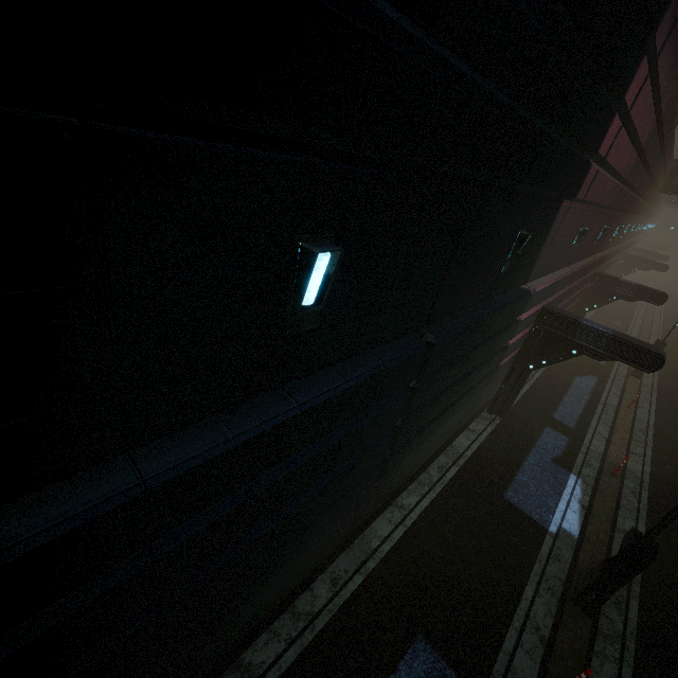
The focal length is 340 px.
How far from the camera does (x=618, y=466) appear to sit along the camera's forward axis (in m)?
12.9

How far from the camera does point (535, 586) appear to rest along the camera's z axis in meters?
8.36

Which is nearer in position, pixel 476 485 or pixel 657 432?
pixel 476 485

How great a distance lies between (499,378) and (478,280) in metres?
9.32

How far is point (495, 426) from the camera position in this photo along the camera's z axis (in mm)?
13508

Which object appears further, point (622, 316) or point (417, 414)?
point (622, 316)

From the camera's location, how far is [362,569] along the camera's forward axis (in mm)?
7898

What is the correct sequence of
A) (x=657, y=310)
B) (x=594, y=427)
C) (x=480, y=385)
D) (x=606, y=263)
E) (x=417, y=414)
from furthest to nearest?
(x=657, y=310)
(x=606, y=263)
(x=594, y=427)
(x=480, y=385)
(x=417, y=414)

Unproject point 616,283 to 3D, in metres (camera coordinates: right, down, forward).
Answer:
(16.14, -3.24, 19.75)

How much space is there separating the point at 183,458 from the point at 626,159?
13.8 meters

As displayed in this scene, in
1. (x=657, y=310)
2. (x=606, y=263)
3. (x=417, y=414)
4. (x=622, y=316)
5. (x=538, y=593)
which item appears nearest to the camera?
(x=417, y=414)

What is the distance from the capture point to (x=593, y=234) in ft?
45.9

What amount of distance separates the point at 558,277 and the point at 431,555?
9.84 metres

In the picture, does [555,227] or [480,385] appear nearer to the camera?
[555,227]

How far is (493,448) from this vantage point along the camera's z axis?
12.4 m

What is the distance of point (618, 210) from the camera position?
14.7 m

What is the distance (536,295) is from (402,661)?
9503 mm

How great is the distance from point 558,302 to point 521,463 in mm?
7181

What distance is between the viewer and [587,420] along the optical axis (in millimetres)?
15242

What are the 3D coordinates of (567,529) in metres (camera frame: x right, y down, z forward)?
(6.73, 5.60, 9.99)

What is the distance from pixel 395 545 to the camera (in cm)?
855

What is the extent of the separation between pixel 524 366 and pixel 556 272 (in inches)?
141

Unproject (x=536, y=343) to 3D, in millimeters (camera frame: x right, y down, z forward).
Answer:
(7144, 172, 12258)
